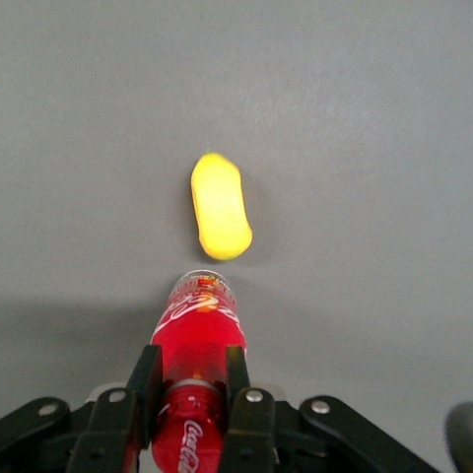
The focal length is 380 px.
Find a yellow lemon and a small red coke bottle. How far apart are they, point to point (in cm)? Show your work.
Yellow lemon: pixel (220, 206), depth ≈ 28.5 cm
Small red coke bottle: pixel (196, 340), depth ≈ 17.4 cm
Gap across the image ≈ 7.1 cm
Depth gap = 28.5 - 17.4 = 11.1 cm
Straight-line distance = √(gap across the image² + depth gap²) = √(7.1² + 11.1²) = 13.2 cm
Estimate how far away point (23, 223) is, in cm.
32.3
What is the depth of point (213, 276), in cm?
29.5
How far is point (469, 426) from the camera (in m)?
0.363
